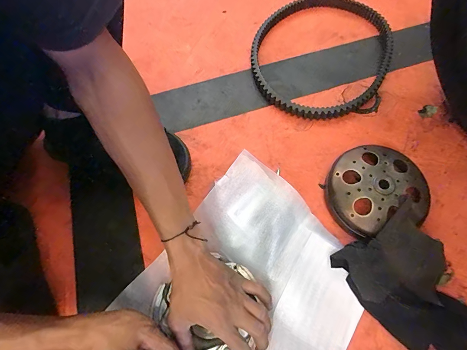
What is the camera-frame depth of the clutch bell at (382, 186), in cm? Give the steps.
Opposite edges: (322, 188), (429, 189)
Real span across the view ≈ 17.2 cm
Apparent span = √((429 - 322)² + (189 - 188)²) = 107 px
Focal length ≈ 280 px
Depth = focal length · real span / apparent span = 280 · 17.2 / 107 = 45.0 cm
